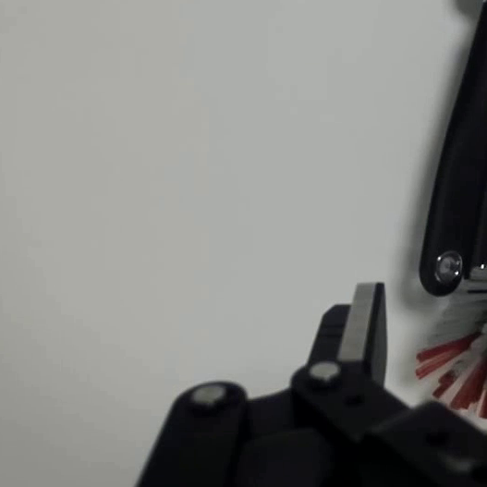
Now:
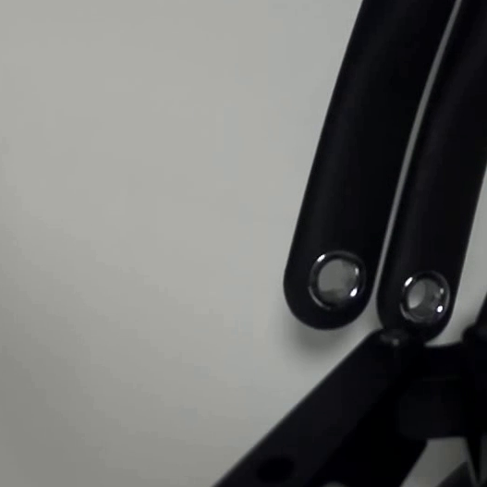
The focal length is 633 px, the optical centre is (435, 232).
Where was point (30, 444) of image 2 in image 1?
hidden
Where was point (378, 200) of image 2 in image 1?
[470, 222]
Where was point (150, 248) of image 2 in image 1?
[295, 261]
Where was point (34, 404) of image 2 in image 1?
[221, 374]
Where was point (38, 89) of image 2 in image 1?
[194, 158]
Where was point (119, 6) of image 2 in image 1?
[250, 97]
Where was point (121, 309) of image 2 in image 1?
[279, 303]
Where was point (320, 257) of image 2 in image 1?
[442, 259]
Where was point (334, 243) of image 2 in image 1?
[450, 250]
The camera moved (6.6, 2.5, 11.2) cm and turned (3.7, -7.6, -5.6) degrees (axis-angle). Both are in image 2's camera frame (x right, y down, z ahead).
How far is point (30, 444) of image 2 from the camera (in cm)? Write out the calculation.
In image 1: hidden, so can't triangulate
Depth ~ 22.3 cm
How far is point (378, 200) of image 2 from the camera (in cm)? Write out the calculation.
In image 1: (470, 222)
Lens distortion: small
Without the rotation = (470, 222) rotated by (-3.7, 7.6, 5.6) degrees = (554, 271)
Shift in x = 554 - 378 = 176 px
Pixels from centre = 554 - 435 = 119 px
Depth = (focal length * move right - pixels from centre * move ahead) / shift = (633 * 6.6 - 119 * 11.2) / 176 = (4177.8 - 1332.8) / 176 = 2845 / 176 = 16.2 cm
